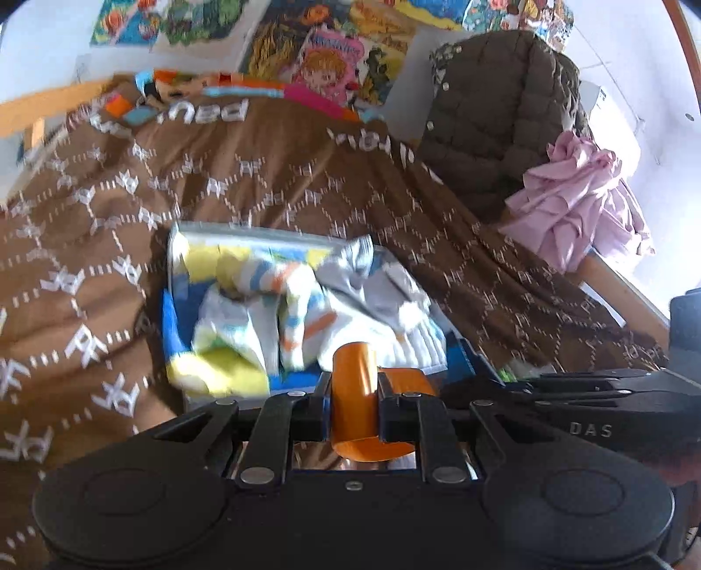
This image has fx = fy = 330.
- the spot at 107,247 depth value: 244 millimeters
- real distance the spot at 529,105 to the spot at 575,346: 647 millimeters
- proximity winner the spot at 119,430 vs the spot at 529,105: The spot at 119,430
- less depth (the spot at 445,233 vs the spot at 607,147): The spot at 445,233
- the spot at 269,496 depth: 53 millimeters
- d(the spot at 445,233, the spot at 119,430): 622 millimeters
